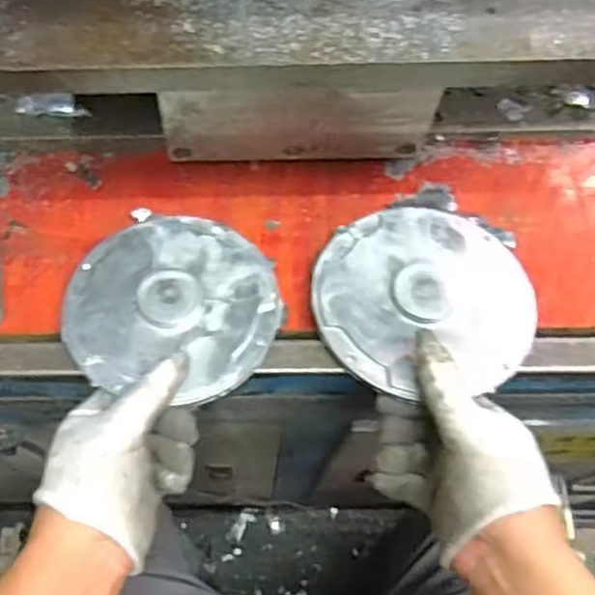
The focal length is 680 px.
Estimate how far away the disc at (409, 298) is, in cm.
44.1
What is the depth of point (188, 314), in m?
0.438
